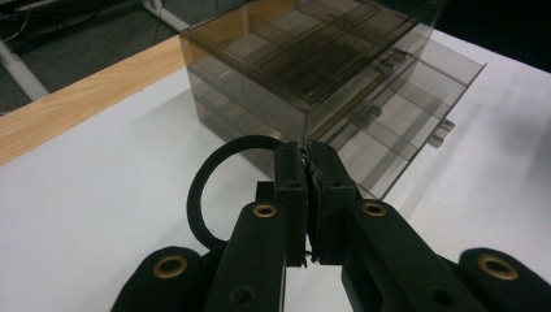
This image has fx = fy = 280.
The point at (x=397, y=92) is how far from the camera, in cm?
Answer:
34.1 cm
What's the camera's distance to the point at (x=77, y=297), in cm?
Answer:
19.9 cm
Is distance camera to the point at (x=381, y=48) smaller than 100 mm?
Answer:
No
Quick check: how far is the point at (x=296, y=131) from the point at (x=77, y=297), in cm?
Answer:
19.5 cm
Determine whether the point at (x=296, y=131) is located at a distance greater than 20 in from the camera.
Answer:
No
